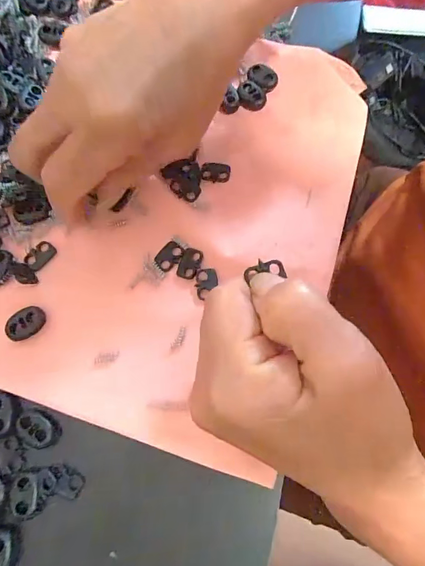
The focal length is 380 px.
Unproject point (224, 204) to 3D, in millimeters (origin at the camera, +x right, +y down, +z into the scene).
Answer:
(7, -47, 231)

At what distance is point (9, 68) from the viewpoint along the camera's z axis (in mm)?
247

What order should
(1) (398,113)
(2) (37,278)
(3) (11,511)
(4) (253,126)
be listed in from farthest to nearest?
1. (1) (398,113)
2. (4) (253,126)
3. (2) (37,278)
4. (3) (11,511)

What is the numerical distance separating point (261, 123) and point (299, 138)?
0.03 meters

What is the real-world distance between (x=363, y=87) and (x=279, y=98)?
0.05 m

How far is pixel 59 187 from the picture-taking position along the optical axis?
0.19m

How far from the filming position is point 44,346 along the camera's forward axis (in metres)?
0.21

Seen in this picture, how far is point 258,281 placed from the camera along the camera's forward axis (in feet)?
0.51

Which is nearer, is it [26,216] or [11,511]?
[11,511]

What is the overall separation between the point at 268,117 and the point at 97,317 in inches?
6.57

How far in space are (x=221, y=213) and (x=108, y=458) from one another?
146 millimetres

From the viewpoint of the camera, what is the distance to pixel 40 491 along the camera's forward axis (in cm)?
18.8

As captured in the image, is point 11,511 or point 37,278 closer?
point 11,511

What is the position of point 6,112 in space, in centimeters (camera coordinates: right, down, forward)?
(-12.9, -10.6, 23.8)

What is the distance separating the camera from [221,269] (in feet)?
0.71

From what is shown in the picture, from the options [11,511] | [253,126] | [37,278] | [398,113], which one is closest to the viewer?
[11,511]

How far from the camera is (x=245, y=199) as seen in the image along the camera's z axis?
0.757 feet

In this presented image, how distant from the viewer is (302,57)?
0.25 m

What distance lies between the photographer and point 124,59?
6.56 inches

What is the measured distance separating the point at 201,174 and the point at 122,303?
0.307ft

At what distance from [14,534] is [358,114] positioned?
29.9cm

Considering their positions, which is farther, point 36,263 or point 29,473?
point 36,263

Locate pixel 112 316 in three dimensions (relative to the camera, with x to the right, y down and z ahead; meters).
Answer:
(-0.055, 0.019, 0.211)
